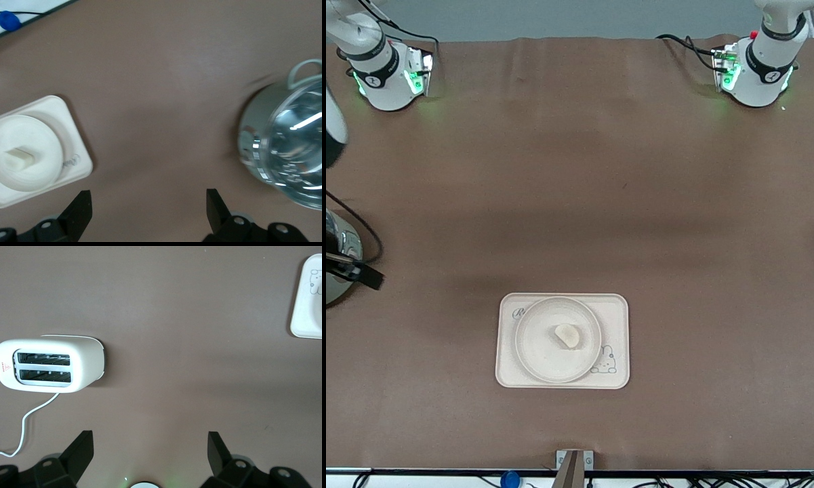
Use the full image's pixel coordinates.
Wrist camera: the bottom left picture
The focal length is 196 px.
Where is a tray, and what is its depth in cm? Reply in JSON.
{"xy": [306, 307], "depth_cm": 55.5}
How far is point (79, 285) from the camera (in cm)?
57.8
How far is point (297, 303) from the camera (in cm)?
55.4
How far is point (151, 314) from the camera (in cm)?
58.5
